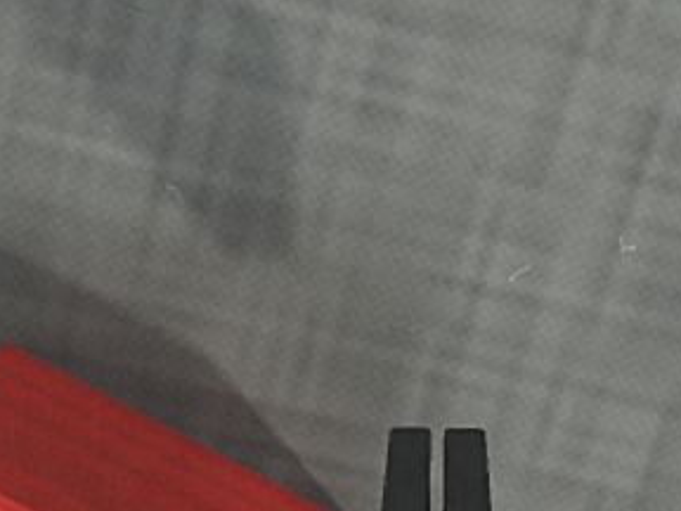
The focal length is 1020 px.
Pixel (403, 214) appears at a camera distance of 11.8 cm.
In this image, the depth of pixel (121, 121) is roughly 11.8 cm.
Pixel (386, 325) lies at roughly 12.2 cm from the camera.
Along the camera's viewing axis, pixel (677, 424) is 12.2 cm out.
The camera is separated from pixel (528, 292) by 11.9 cm.
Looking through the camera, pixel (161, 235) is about 12.2 cm away.
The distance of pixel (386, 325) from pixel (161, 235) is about 2.8 cm.
